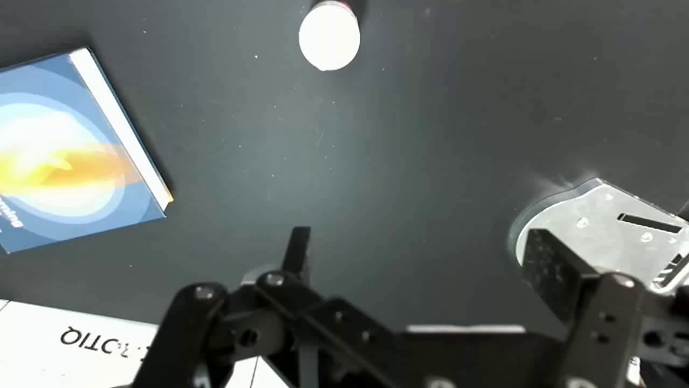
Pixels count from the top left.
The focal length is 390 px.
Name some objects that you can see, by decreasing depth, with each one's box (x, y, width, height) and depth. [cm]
silver metal plate: [510, 178, 179, 115], 55.4 cm
blue book: [0, 48, 172, 205], 46.7 cm
white cylindrical bottle: [299, 0, 62, 71], 36.0 cm

